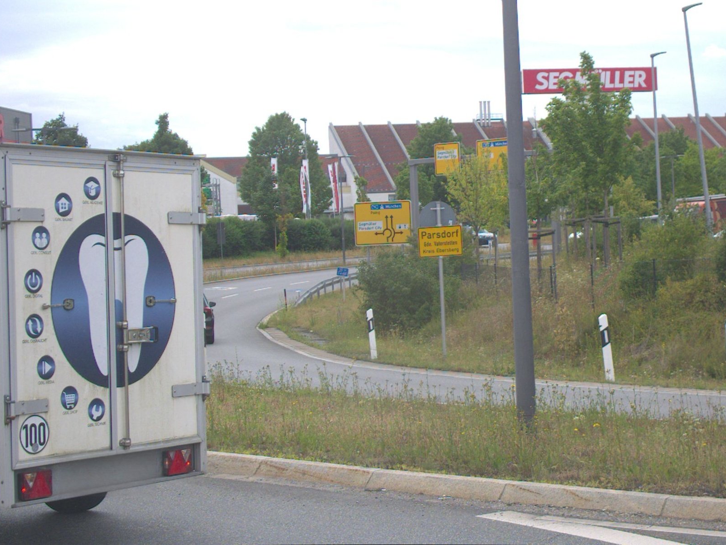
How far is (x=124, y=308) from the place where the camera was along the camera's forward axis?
7.69 meters

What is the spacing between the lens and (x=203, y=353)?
8191mm

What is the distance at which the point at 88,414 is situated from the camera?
7651 millimetres

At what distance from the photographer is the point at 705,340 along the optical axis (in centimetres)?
2709

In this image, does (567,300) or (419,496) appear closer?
(419,496)

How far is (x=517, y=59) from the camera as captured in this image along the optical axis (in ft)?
38.7

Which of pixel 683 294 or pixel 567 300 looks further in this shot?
pixel 567 300

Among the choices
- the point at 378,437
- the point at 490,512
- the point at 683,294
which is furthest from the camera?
the point at 683,294

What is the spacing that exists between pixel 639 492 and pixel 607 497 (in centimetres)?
25

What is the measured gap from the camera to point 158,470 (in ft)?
25.9

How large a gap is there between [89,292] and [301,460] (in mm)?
3789

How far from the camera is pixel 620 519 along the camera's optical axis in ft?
28.4

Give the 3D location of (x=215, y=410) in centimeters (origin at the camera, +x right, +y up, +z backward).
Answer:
(-78, -72, -826)

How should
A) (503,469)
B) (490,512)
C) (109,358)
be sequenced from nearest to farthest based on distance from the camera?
(109,358) → (490,512) → (503,469)

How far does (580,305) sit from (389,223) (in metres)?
40.4

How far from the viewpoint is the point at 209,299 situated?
8.23m

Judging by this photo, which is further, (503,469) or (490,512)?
(503,469)

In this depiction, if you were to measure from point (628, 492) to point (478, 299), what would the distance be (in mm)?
34893

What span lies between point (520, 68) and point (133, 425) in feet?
17.1

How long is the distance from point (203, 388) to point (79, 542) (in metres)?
1.18

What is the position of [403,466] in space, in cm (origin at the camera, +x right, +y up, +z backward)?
(27, -131, -1055)

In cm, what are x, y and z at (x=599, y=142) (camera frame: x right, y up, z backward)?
(690, 377, -4532)

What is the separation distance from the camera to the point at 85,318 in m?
7.52
